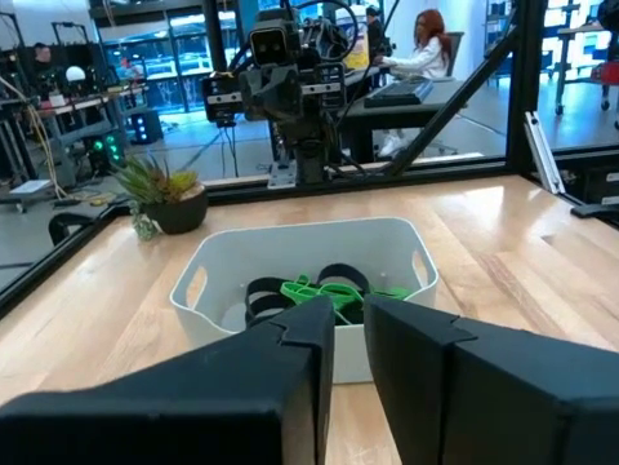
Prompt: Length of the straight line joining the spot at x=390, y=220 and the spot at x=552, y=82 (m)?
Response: 4.60 m

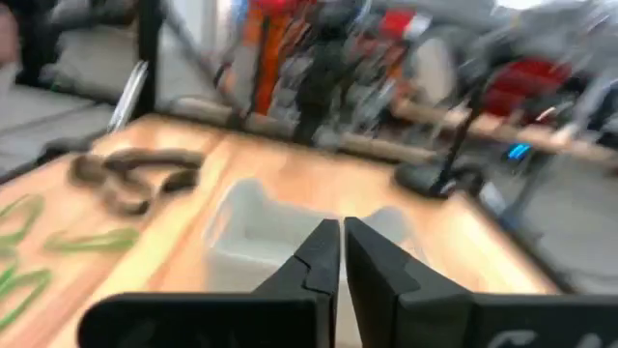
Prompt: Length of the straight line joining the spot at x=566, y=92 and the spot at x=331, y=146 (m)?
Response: 4.08 m

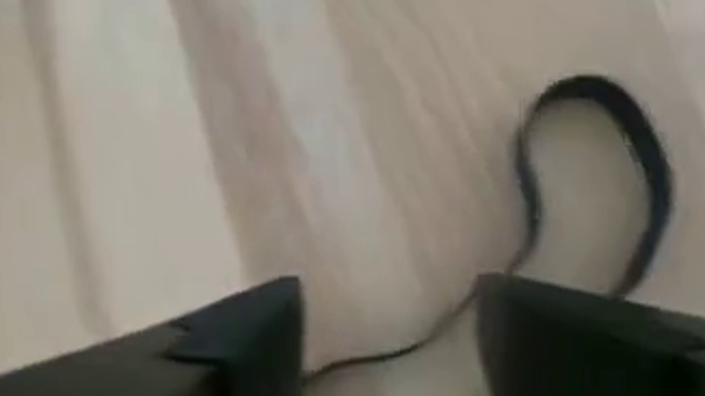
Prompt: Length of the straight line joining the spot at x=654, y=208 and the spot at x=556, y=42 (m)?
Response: 0.06 m

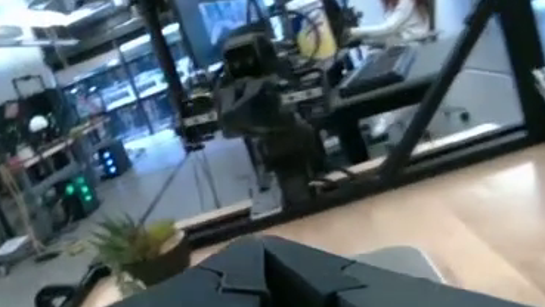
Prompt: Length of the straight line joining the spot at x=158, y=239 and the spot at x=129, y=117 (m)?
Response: 4.45 m

